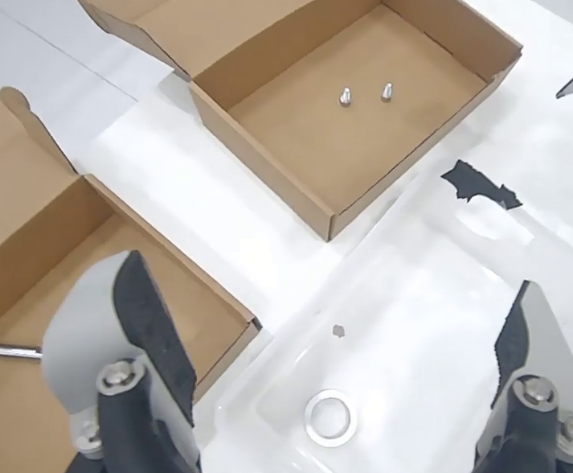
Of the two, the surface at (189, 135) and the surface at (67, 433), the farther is the surface at (189, 135).
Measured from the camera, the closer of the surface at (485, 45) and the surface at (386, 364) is the surface at (386, 364).
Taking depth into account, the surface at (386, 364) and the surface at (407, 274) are 0.100 m apart.
